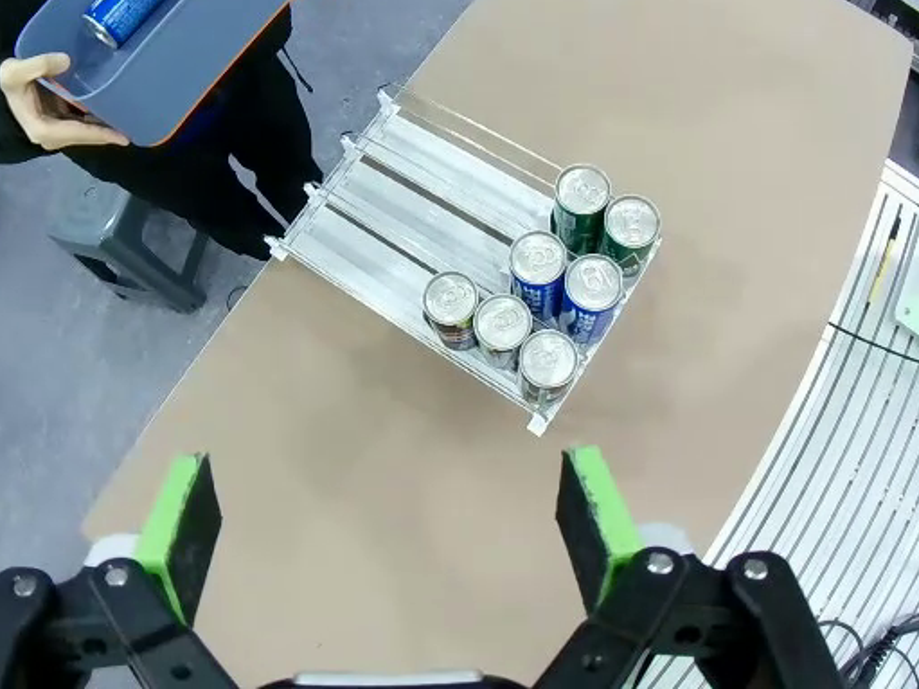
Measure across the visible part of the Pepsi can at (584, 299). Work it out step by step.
Physical size: about 4.8 cm
Edges: (564, 296), (618, 304)
Apparent size = sqrt((618 - 564)^2 + (304 - 296)^2) = 55 px
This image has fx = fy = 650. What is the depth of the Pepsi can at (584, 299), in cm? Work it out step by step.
Depth = focal length * physical size / apparent size = 650 * 4.8 / 55 = 56.7 cm
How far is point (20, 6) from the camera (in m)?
0.586
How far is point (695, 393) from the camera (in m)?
0.619
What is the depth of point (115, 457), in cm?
167.0
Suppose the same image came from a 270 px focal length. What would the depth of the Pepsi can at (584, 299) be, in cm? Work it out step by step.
Depth = focal length * physical size / apparent size = 270 * 4.8 / 55 = 23.6 cm
